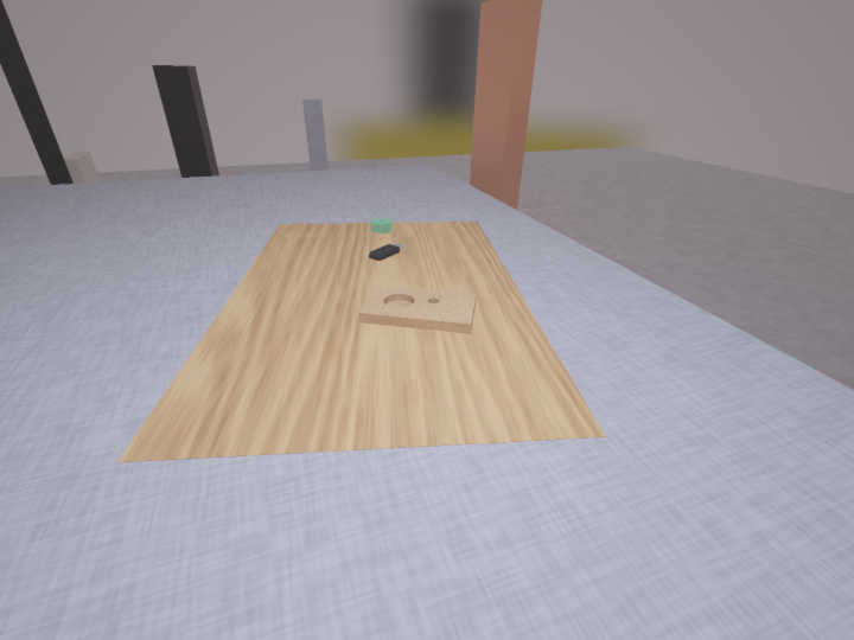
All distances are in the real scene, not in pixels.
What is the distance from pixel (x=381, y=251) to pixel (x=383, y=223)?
about 0.093 metres

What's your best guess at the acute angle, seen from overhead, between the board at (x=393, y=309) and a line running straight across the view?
about 10 deg

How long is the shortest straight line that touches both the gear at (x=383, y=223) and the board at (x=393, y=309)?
about 0.184 metres

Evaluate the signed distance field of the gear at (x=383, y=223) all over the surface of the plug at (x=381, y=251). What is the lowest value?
about 0.056 metres

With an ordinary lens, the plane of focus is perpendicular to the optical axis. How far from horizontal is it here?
about 60 deg

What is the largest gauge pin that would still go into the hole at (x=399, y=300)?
about 0.029 metres

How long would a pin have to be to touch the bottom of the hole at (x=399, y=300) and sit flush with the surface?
about 0.007 metres

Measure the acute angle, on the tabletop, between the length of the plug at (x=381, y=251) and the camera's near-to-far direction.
about 36 deg

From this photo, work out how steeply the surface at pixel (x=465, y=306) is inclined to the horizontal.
about 0 deg

